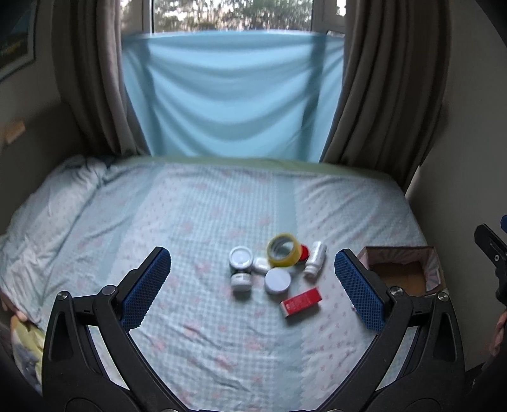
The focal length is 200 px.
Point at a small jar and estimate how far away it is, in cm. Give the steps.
Pixel: (239, 281)
Opposite edges: (230, 282), (252, 282)
Apparent size = 252 - 230 = 22 px
Actual size ≈ 5.5 cm
Distance = focal length * actual size / apparent size = 200 * 5.5 / 22 = 50.0 cm
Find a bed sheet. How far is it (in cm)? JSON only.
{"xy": [189, 215], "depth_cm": 67.1}
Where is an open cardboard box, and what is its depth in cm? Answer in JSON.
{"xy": [402, 269], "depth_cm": 49.4}
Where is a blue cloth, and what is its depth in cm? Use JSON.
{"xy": [228, 94], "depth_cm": 93.1}
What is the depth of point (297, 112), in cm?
97.6
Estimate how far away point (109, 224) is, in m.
0.615
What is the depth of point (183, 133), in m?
1.096
